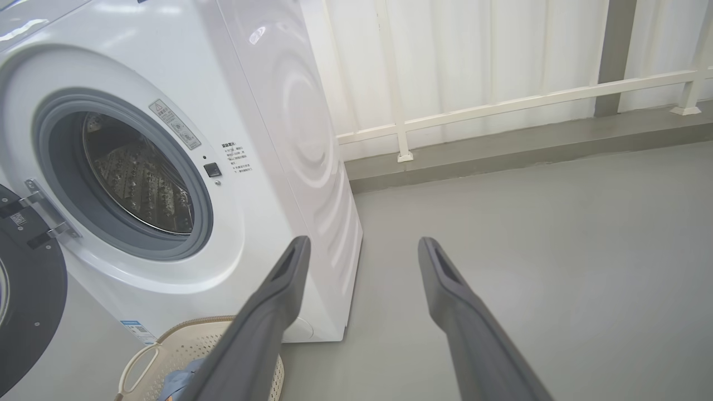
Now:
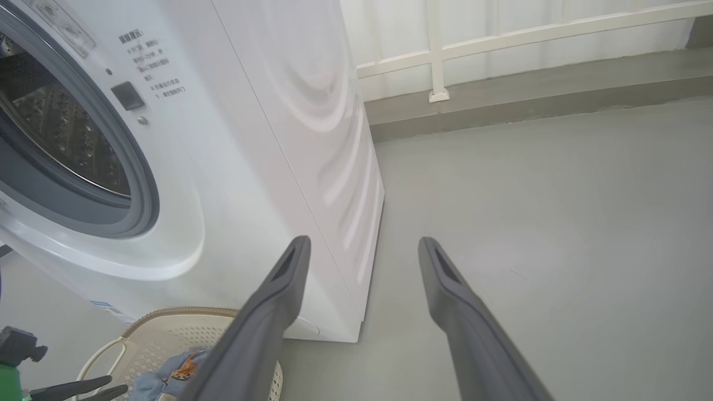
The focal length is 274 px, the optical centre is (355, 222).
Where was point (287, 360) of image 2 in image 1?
[286, 361]
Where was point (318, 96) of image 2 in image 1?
[315, 165]
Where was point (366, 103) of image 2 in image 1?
[346, 163]
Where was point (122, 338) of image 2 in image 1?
[156, 344]
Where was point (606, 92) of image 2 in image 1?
[529, 153]
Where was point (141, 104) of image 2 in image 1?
[219, 174]
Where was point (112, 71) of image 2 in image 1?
[206, 157]
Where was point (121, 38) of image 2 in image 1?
[223, 145]
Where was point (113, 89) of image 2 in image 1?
[204, 166]
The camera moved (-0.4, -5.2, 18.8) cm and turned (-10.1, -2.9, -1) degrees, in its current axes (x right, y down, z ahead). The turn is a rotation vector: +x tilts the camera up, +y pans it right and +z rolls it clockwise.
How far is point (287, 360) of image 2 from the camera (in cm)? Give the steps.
Same point in image 1: (286, 361)
Lens distortion: small
Without the rotation = (286, 361) rotated by (10.1, 2.9, 1) degrees = (303, 303)
Disparity in y = 303 − 360 = -57 px
Pixels from centre = 303 − 222 = 81 px
Depth = (focal length × move down − pixels from centre × move ahead) ÷ disparity = (274 × (-5.2) − 81 × 18.8) ÷ (-57) = (-1424.8 − 1522.8) ÷ (-57) = -2947.6 ÷ (-57) = 51.7 cm
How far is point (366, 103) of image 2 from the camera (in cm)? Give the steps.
Same point in image 1: (346, 163)
Lens distortion: small
Without the rotation = (346, 163) rotated by (10.1, 2.9, 1) degrees = (361, 110)
Disparity in y = 110 − 103 = 7 px, too small to triangulate
Depth ≈ 119.1 cm
